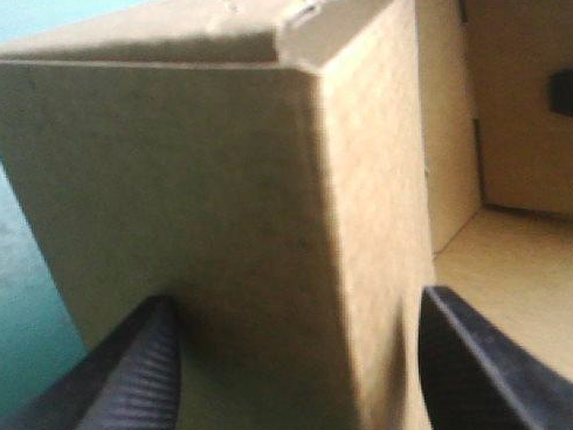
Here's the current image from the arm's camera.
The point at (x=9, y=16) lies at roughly 39.7 centimetres from the camera.
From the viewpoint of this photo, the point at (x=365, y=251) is 9.6 centimetres away.
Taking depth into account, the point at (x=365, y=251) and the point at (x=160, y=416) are 4.6 centimetres apart.
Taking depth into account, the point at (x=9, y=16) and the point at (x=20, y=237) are 16.2 centimetres apart.
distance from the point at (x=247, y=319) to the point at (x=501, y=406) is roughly 4.6 centimetres
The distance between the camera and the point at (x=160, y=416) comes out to 10.4 centimetres.
